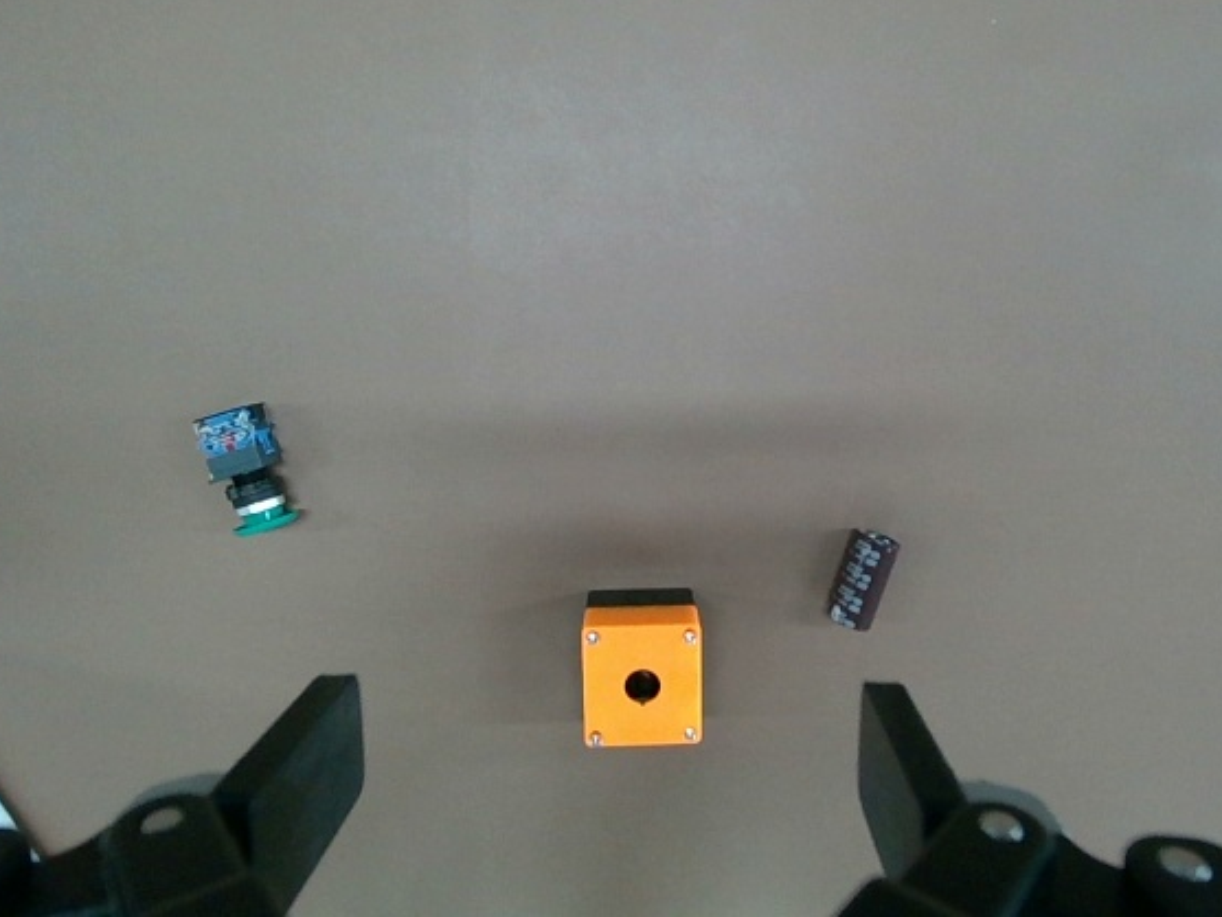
In reality, the orange box near (641, 632) is 7.1 cm wide.
Going straight from the small black cylinder near (872, 553) to the orange box near (641, 632) covers 15.7 cm.
